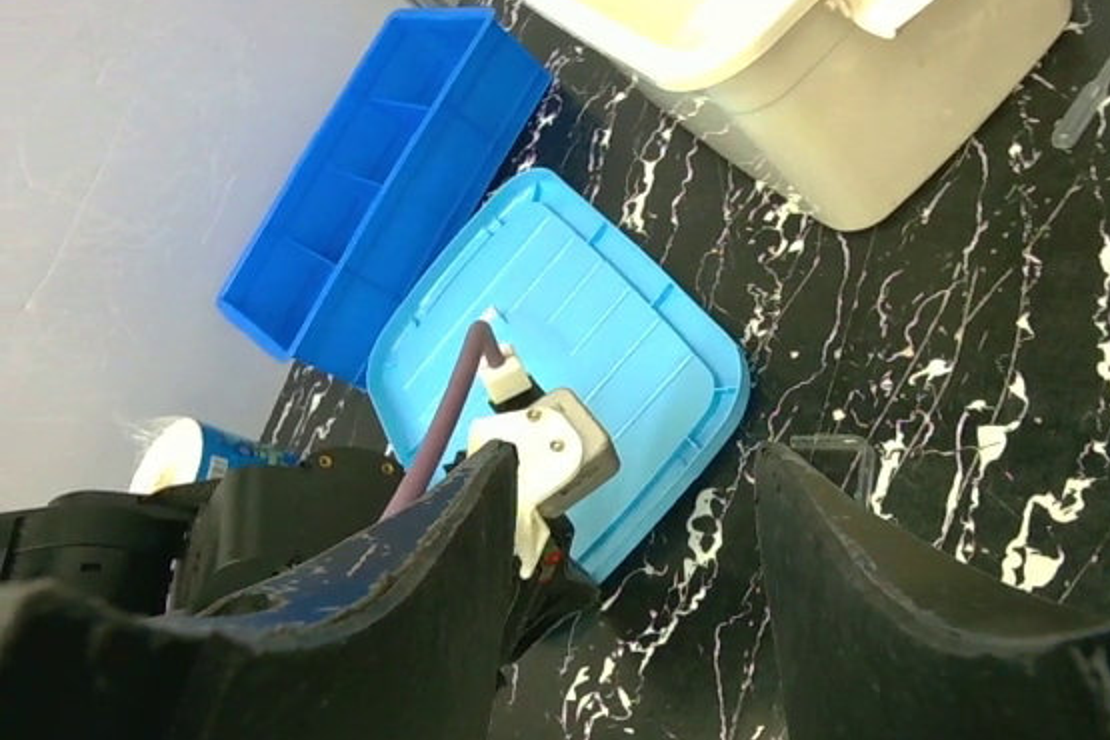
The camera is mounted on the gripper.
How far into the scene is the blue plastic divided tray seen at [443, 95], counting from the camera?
64.6 centimeters.
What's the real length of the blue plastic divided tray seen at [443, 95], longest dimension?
33.7 centimeters.
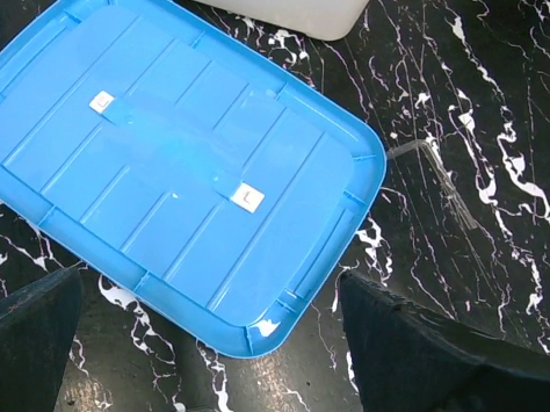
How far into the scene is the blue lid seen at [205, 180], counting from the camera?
38.6 centimeters.
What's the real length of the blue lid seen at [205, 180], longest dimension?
34.2 centimeters.
